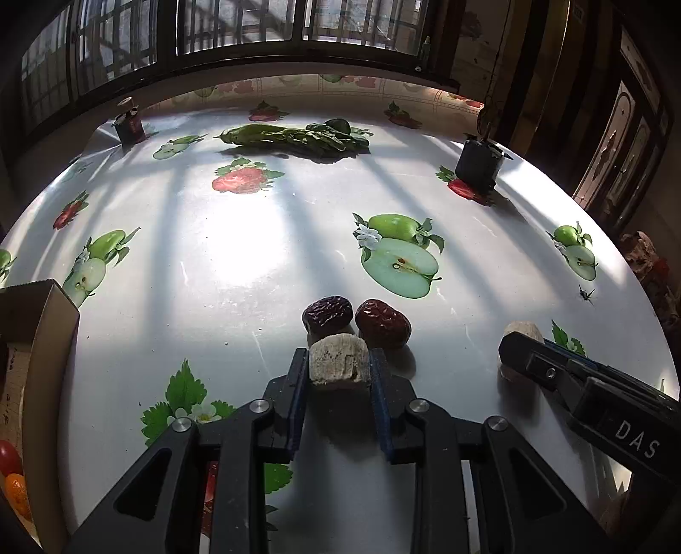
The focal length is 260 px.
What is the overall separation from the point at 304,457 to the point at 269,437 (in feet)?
0.156

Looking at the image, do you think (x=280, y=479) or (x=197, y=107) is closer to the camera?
(x=280, y=479)

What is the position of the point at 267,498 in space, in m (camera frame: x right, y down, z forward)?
(-0.032, 0.095, 0.086)

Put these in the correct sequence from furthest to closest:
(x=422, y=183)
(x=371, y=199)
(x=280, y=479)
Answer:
(x=422, y=183) → (x=371, y=199) → (x=280, y=479)

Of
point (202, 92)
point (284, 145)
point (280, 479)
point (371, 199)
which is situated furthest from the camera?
point (202, 92)

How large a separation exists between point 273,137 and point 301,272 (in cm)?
21.7

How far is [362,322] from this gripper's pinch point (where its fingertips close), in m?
0.021

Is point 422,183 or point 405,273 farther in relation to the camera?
point 422,183

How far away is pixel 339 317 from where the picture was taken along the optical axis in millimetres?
135

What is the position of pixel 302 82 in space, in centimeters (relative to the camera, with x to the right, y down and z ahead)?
(-7.2, -40.1, 39.3)

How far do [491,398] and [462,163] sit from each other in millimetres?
292

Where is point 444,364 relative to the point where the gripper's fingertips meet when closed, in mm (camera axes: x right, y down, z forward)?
(61, 10, 8)

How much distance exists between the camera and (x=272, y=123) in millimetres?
369

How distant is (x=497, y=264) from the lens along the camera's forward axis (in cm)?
20.0

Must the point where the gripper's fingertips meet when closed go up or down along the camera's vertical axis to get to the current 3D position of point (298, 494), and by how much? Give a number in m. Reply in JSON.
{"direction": "down", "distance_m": 0.058}

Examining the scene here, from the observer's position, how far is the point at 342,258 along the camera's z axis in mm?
181

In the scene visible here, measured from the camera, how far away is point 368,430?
0.113 metres

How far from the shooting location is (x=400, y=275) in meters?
0.178

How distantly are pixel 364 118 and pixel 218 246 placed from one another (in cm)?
40.2

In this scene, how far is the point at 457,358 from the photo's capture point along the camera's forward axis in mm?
142

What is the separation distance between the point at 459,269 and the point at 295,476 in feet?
0.582

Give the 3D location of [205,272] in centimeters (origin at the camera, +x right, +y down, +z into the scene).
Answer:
(-9.0, -1.0, 16.0)

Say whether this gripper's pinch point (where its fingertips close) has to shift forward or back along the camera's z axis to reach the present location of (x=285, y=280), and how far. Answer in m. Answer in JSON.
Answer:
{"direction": "forward", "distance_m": 0.033}

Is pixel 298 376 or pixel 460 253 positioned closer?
pixel 298 376

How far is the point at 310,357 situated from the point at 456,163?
1.209 feet

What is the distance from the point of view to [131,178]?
0.788 ft

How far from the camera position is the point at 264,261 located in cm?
17.1
